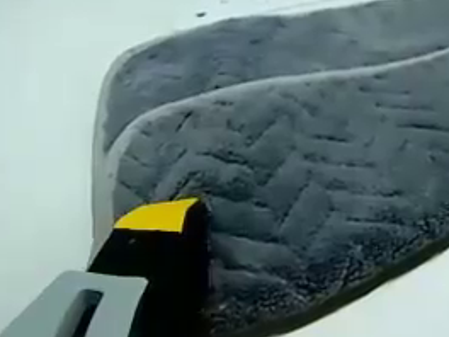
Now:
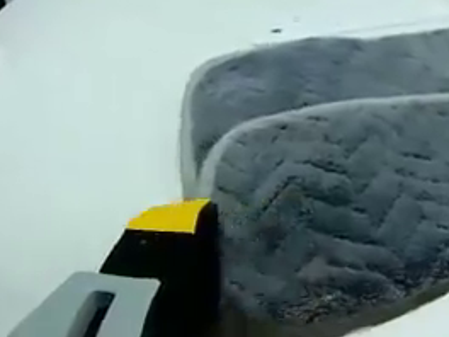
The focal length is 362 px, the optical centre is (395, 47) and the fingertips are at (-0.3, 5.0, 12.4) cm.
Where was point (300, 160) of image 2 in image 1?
[201, 151]
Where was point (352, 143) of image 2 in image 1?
[257, 128]
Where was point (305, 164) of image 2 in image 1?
[205, 155]
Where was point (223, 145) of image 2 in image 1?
[128, 136]
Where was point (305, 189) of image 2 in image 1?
[204, 185]
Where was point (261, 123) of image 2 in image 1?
[166, 110]
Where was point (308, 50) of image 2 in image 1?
[227, 31]
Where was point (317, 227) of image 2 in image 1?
[215, 226]
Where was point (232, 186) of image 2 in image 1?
[134, 181]
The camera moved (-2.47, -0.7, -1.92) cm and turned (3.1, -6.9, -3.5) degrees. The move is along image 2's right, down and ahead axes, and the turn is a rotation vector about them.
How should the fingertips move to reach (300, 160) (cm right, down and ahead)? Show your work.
In image 1: (201, 151)
Lens distortion: too large to triangulate
Estimated depth ≈ 15.8 cm
Right of the camera ≈ -4.4 cm
Down from the camera ≈ 5.3 cm
From the fingertips = (right, down, depth) − fingertips = (-4.4, 5.3, 15.8) − (-0.3, 5.0, 12.4) = (-4.1, 0.3, 3.4) cm
Between the fingers? no
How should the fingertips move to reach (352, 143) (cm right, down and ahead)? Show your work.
In image 1: (257, 128)
Lens distortion: too large to triangulate
Estimated depth ≈ 17.6 cm
Right of the camera = (x − centre x) × depth ÷ focal length = (352 − 395) × 17.6 ÷ 362 = -2.1 cm
Down from the camera = (y − centre y) × depth ÷ focal length = (143 − 47) × 17.6 ÷ 362 = 4.7 cm
From the fingertips = (right, down, depth) − fingertips = (-2.1, 4.7, 17.6) − (-0.3, 5.0, 12.4) = (-1.8, -0.3, 5.2) cm
Between the fingers? no
